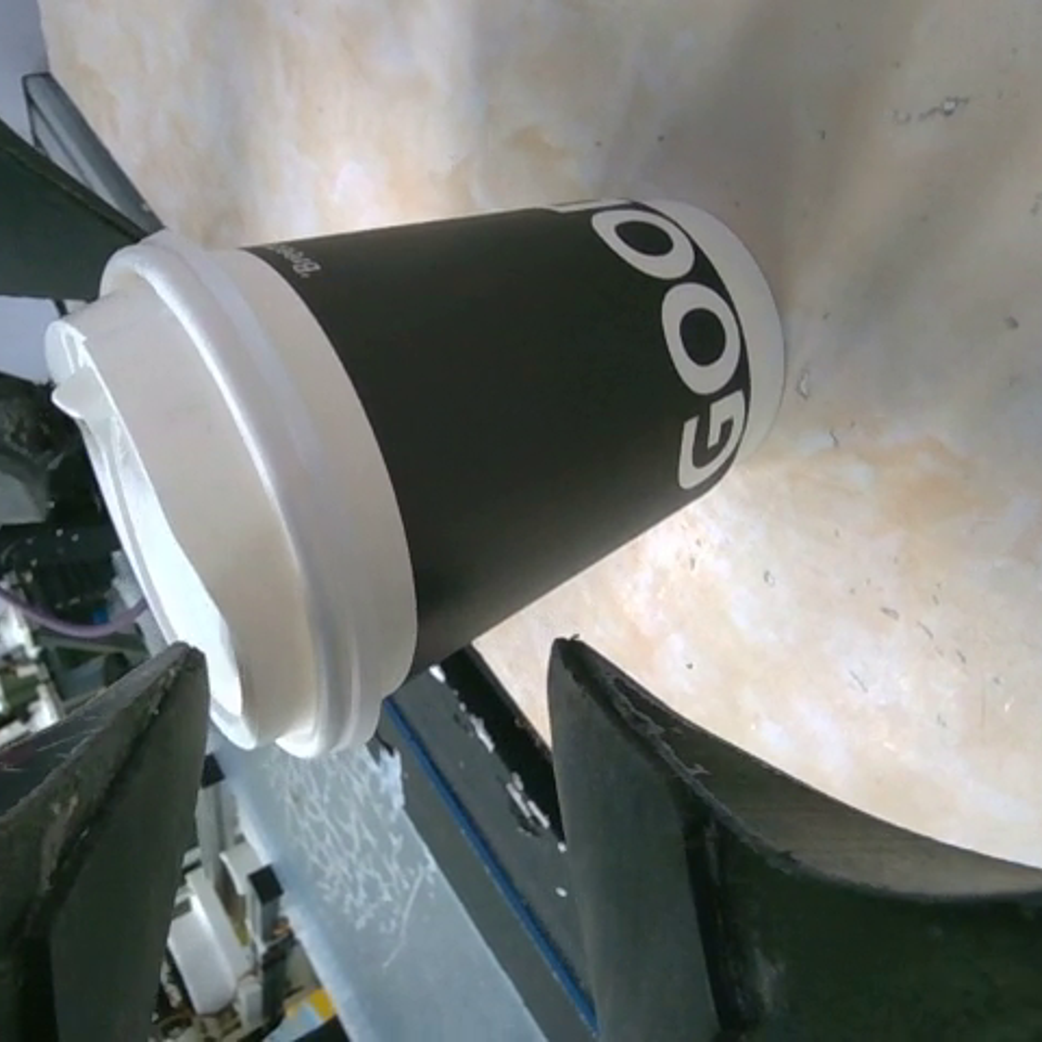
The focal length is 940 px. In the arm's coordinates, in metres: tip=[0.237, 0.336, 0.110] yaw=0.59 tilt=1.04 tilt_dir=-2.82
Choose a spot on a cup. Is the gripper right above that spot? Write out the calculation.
Cup: pixel (526, 415)
Spot straight below the gripper: (548, 584)
Error right in the image ~ -0.003 m
Error up in the image ~ 0.035 m
Image right, in the arm's axes = (cos(yaw), sin(yaw)) = (cos(0.59), sin(0.59)) = (0.831, 0.556)
Image up, in the arm's axes = (-sin(yaw), cos(yaw)) = (-0.556, 0.831)
Move = error right * image right + error up * image up = -0.003 * (0.831, 0.556) + 0.035 * (-0.556, 0.831) = (-0.022, 0.027) m
New position = tip + move = (0.237, 0.336) + (-0.022, 0.027) = (0.215, 0.363) m
Length of the move = sqrt((-0.022)**2 + 0.027**2) = 0.035 m
Lined up (within 0.02 m)? 0.035 >= 0.02, so no
